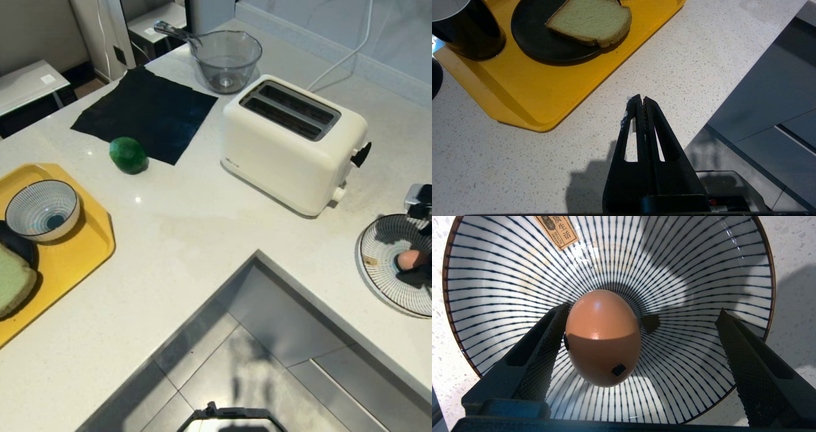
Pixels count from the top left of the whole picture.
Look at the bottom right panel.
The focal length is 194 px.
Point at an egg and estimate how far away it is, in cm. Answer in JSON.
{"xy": [603, 337], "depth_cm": 9.4}
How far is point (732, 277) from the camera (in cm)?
11.5
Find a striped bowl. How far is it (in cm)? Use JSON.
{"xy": [507, 276], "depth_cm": 11.7}
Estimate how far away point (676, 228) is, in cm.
10.9
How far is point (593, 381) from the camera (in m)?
0.104
